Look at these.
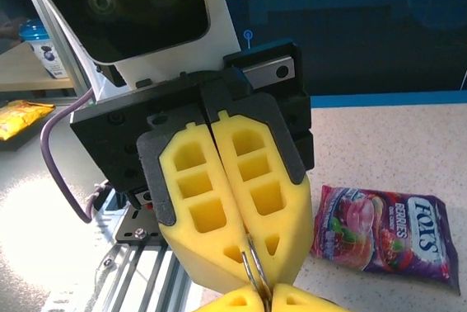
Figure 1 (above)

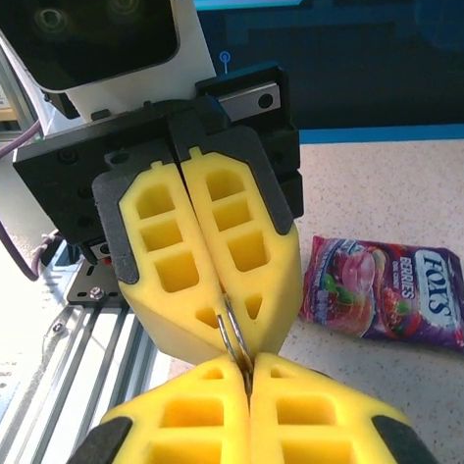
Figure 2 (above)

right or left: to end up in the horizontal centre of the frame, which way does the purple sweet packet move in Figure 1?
Left.

